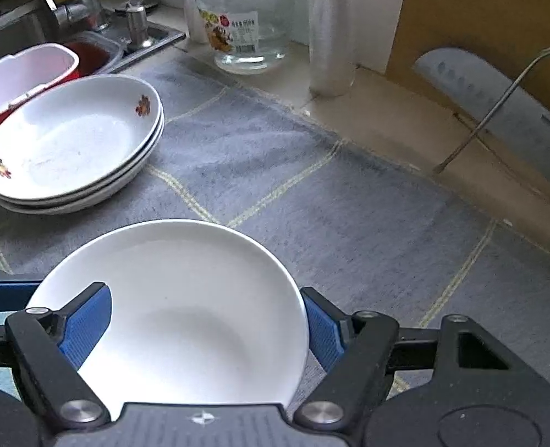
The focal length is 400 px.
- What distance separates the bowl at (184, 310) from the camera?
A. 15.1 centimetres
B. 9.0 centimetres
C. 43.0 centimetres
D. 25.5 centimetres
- A
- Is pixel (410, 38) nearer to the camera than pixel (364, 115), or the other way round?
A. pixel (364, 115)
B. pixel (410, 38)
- B
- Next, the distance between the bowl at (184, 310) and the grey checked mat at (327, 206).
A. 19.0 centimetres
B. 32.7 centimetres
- A
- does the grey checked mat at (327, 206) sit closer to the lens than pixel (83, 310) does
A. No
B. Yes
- A
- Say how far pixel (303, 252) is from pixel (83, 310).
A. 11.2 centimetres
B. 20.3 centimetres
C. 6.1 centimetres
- B
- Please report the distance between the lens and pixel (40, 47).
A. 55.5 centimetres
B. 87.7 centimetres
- A
